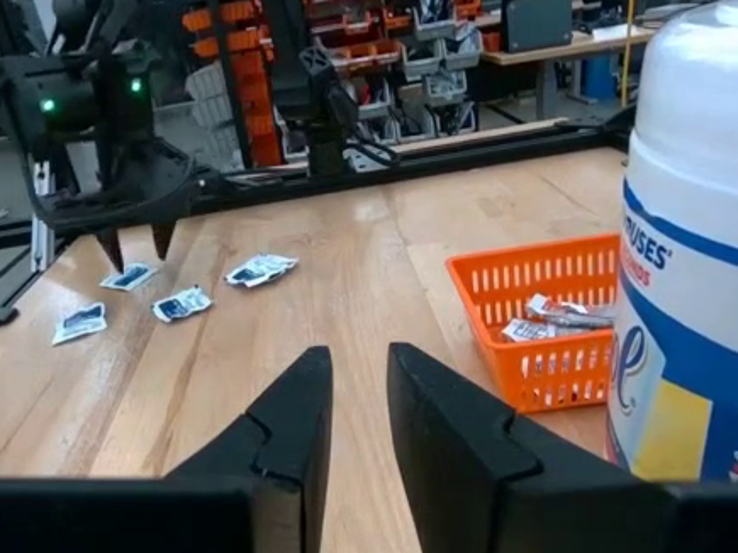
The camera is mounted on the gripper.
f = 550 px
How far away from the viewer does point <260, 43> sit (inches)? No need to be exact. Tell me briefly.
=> Around 104 inches.
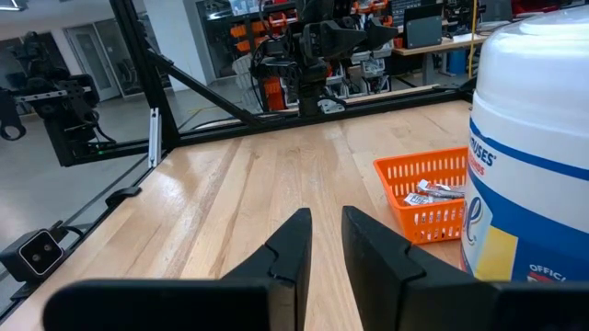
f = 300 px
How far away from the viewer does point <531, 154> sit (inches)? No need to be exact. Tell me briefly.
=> Around 4 inches.
